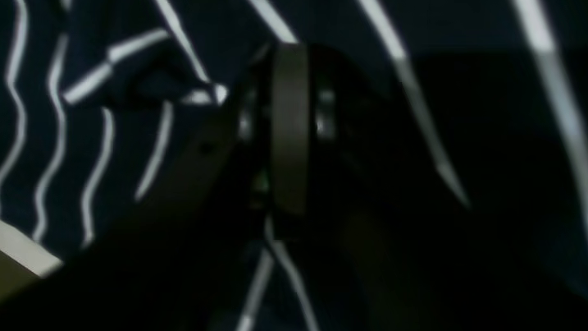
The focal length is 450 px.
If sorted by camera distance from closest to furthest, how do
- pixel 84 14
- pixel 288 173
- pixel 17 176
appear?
pixel 288 173 → pixel 84 14 → pixel 17 176

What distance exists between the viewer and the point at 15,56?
7.40 inches

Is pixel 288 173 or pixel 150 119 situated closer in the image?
pixel 288 173

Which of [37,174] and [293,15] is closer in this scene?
[293,15]

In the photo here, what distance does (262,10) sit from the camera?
4.91 inches

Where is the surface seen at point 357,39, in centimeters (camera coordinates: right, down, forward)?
(1.7, -3.3, 11.5)

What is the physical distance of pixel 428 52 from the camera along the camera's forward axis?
0.109 meters

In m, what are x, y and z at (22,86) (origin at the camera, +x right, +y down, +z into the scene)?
(-0.118, -0.034, 0.193)

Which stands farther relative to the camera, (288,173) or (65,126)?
(65,126)

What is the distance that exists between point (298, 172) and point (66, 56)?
0.119 meters

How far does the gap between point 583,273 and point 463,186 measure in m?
0.034

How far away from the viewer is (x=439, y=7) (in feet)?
0.338

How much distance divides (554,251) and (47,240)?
205 millimetres

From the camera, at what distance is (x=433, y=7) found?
104 millimetres

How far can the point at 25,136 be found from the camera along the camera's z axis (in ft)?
0.662

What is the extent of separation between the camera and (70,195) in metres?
0.195

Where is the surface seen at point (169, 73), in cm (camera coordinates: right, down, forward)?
(-4.1, -3.0, 14.6)

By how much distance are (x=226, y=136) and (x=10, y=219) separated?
186 mm

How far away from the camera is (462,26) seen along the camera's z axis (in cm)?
10.3

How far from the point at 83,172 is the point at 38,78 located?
0.044 m

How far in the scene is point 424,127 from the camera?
0.381 feet

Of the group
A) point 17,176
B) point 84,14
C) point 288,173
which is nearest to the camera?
point 288,173

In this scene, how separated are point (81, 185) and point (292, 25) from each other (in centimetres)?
12.1
